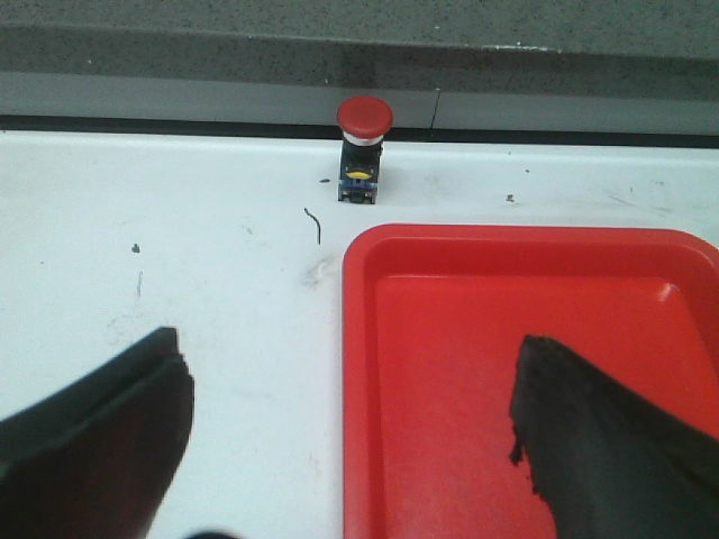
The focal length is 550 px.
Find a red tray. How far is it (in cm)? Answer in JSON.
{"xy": [443, 300], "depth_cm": 37.4}
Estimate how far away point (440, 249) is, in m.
0.373
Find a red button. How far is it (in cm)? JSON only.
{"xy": [363, 115], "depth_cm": 37.0}
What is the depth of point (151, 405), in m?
0.085
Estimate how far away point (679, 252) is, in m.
0.381
